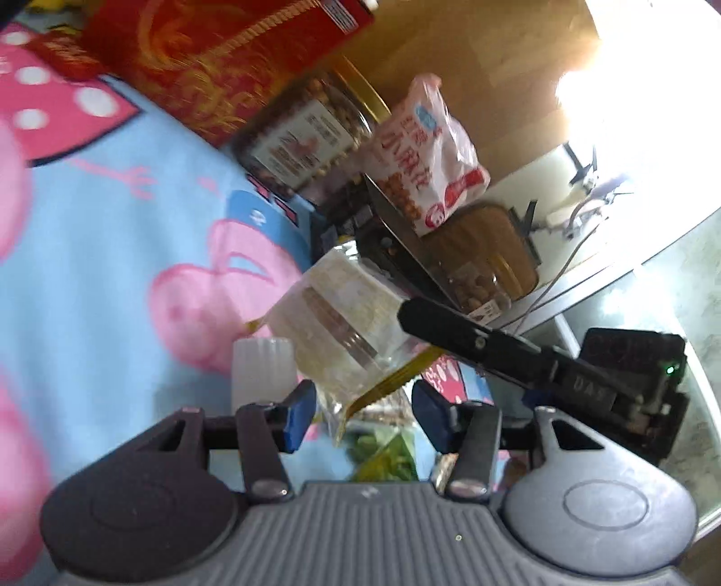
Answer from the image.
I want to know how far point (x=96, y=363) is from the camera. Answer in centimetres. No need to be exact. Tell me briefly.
The depth of point (x=96, y=363) is 11 centimetres.
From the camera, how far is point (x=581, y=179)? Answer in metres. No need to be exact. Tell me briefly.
The camera is separated from point (x=581, y=179) by 0.55 metres.
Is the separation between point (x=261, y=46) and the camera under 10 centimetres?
no
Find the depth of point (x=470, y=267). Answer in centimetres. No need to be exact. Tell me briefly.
From where the picture was taken, point (x=470, y=267) is about 57 centimetres away.
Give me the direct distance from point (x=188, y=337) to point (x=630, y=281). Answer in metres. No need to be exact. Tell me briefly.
Measured in 3D, the distance from point (x=188, y=337) to point (x=630, y=281) is 0.94 metres.
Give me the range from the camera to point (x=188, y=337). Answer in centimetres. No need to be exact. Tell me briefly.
In this image, the depth of point (x=188, y=337) is roughly 16 centimetres.
